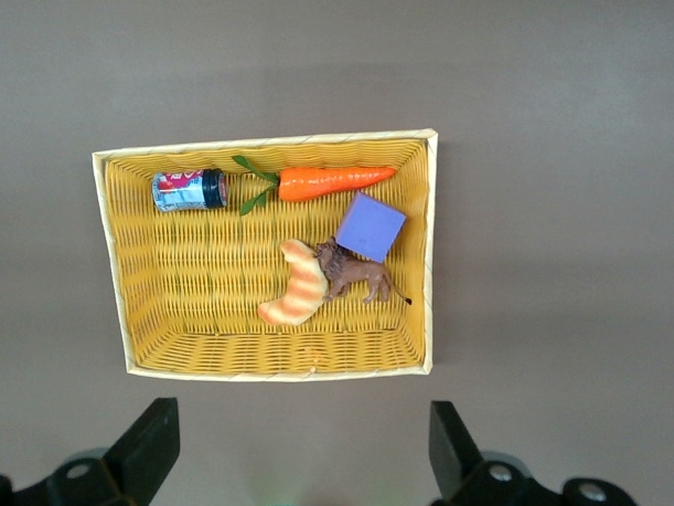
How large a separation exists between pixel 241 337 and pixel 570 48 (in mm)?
547

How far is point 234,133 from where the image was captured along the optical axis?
0.531 meters

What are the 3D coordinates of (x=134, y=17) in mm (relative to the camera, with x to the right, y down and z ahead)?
(-242, -281, 505)

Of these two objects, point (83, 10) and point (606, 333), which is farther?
point (606, 333)

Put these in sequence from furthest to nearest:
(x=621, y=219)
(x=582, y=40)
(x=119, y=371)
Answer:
(x=119, y=371) → (x=621, y=219) → (x=582, y=40)

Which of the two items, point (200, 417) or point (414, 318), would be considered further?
point (200, 417)

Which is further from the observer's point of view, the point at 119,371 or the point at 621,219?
the point at 119,371

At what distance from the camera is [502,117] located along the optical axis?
517mm

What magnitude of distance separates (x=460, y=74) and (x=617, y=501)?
0.501 meters

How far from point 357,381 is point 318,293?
0.504ft

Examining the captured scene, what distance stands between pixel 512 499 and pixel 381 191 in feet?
1.519

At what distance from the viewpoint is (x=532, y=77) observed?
1.660 feet

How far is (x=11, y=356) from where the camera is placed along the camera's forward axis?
605mm

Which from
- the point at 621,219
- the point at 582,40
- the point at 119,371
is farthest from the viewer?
the point at 119,371

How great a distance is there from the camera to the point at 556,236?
1.789ft

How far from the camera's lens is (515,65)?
50.4cm

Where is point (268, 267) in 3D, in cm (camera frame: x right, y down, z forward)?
(-9.0, 2.0, 56.4)

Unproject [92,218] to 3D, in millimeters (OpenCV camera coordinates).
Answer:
(-323, -46, 559)

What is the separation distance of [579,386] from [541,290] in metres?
0.155

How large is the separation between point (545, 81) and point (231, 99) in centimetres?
37.9

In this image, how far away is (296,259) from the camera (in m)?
0.535

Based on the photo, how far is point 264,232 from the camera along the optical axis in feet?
1.820

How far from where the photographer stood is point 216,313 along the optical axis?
0.579 m
